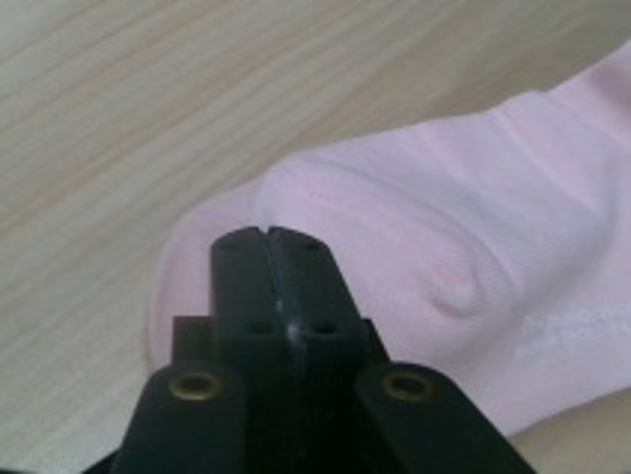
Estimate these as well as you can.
| the spot at <87, 409>-to-spot at <599, 192> depth gap | 4.0 cm |
| farther from viewpoint the spot at <194, 251> vs the spot at <427, 350> | the spot at <194, 251> |
| estimated depth of the spot at <236, 442> | 6.3 cm |
| 3D dist the spot at <352, 49> to the spot at <427, 350> | 12.3 cm |
